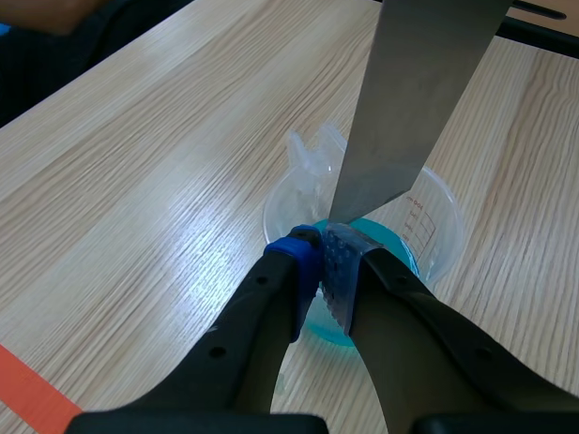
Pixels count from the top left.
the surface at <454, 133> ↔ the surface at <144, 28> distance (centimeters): 55
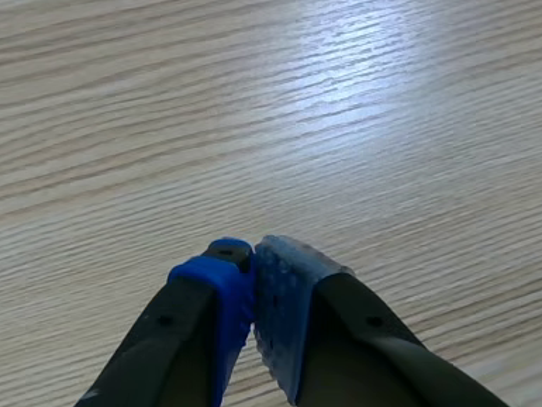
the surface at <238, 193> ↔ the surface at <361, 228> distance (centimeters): 4
